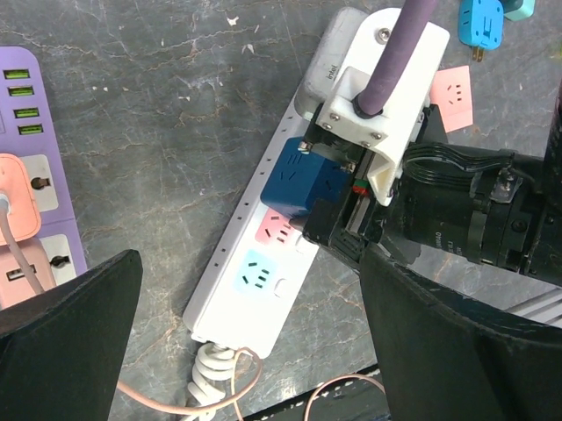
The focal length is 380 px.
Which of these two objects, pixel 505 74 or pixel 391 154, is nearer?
pixel 391 154

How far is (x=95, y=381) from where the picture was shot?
101 millimetres

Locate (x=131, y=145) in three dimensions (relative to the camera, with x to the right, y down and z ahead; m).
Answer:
(-0.110, -0.048, 0.270)

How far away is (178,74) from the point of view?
0.284m

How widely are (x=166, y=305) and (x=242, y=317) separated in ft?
0.202

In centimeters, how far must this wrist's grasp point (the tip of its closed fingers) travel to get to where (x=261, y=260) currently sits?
15.9

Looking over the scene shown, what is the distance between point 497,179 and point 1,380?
189 millimetres

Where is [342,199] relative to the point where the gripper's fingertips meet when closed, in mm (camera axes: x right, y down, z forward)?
(42, -24, 38)

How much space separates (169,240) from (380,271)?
205mm

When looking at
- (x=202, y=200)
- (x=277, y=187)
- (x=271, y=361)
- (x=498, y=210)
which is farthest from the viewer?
(x=271, y=361)

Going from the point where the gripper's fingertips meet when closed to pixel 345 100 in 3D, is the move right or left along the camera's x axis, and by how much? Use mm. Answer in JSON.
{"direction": "right", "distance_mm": 36}

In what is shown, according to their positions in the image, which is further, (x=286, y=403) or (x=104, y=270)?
(x=286, y=403)

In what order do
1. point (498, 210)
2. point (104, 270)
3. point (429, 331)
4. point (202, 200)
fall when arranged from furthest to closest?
1. point (202, 200)
2. point (498, 210)
3. point (104, 270)
4. point (429, 331)

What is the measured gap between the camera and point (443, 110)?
0.370m

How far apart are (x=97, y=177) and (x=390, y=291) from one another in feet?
0.725

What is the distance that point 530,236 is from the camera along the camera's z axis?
0.560 feet

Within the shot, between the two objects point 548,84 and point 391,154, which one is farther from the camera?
point 548,84

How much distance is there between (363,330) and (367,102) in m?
0.342

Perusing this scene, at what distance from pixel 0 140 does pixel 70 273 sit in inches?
3.44

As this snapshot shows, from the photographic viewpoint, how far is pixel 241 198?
319 millimetres

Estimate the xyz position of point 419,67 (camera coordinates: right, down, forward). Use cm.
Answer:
(5.4, -5.6, 15.2)

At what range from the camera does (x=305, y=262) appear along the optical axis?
332 millimetres

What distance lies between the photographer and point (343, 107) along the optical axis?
0.449ft

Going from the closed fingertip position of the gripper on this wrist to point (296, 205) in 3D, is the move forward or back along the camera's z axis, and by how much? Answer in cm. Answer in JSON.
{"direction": "forward", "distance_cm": 11.3}

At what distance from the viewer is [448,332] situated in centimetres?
8.4

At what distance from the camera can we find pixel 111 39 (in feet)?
0.840

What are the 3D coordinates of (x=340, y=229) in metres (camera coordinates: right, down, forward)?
(0.028, 0.009, 0.187)
